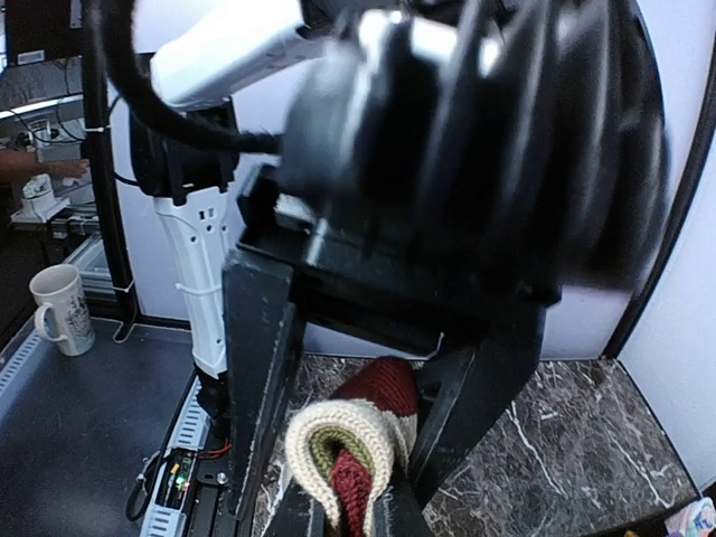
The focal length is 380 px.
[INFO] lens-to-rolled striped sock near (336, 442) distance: 7.8 cm
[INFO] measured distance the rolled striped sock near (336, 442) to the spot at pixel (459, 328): 4.9 cm
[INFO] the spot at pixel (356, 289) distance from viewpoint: 10.4 cm
